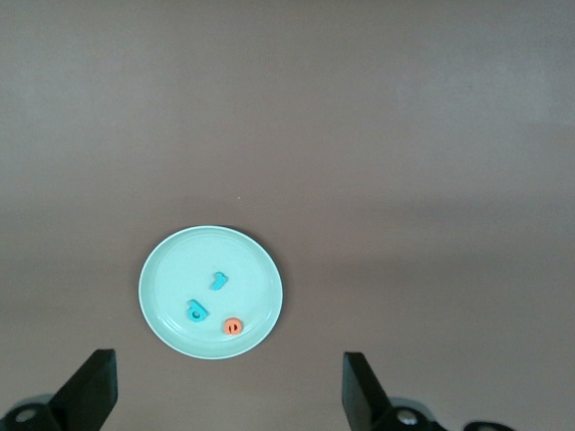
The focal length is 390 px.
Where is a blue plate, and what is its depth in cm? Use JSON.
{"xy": [212, 266], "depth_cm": 54.5}
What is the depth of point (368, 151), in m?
0.51
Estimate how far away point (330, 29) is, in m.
0.48
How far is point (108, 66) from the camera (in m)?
0.49
